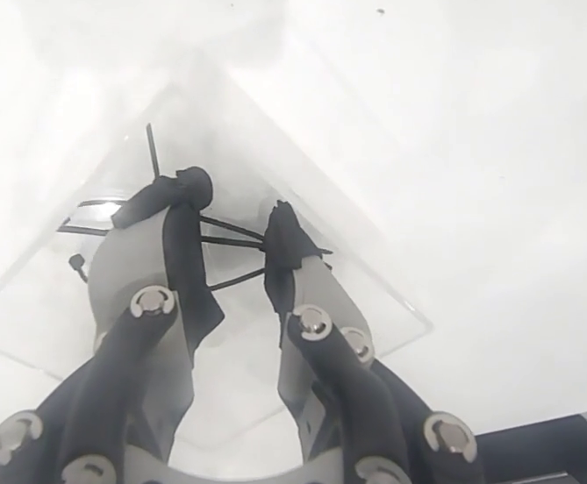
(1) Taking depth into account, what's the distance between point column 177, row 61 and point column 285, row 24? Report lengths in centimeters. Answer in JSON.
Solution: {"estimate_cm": 3.0}
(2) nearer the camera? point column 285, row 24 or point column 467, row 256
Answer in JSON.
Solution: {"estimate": "point column 285, row 24"}
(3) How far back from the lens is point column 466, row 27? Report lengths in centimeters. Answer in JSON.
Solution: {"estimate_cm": 10.7}
